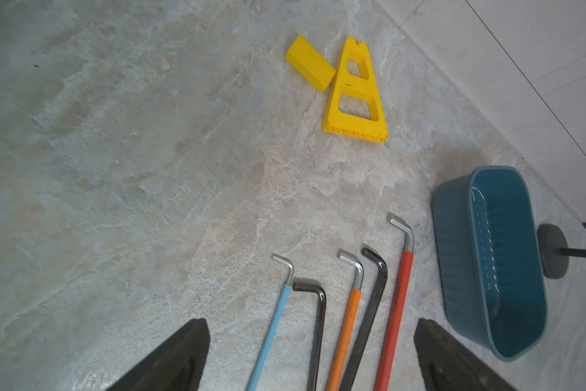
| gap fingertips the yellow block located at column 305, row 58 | 268 mm |
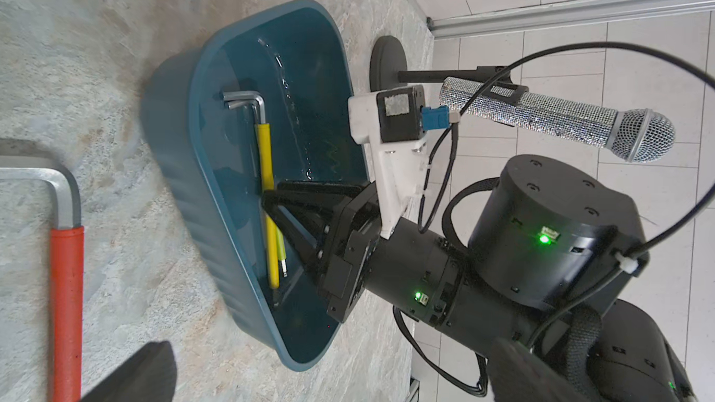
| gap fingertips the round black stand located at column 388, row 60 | 439 mm |
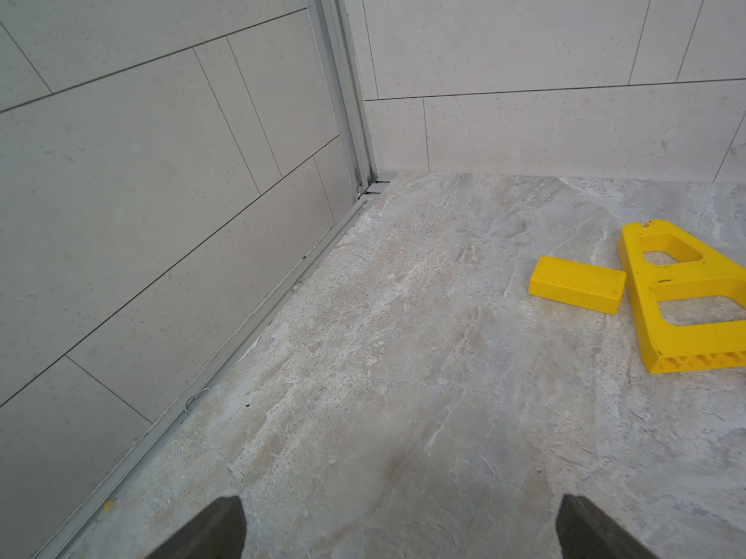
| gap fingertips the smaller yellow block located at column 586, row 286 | 201 mm |
